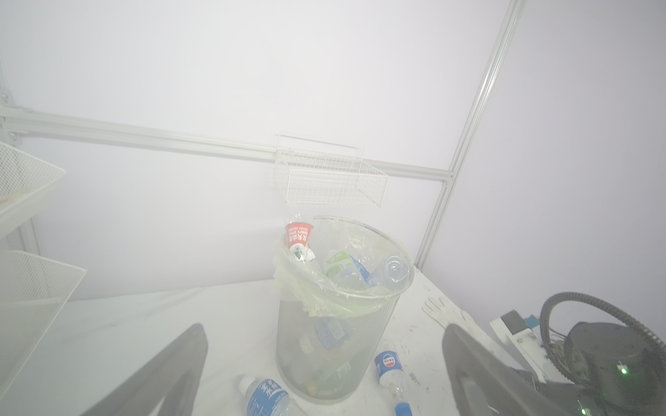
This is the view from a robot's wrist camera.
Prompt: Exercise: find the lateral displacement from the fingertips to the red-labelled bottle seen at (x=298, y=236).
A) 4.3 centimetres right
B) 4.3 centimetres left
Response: B

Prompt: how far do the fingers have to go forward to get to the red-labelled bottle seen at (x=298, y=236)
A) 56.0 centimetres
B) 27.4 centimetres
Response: B

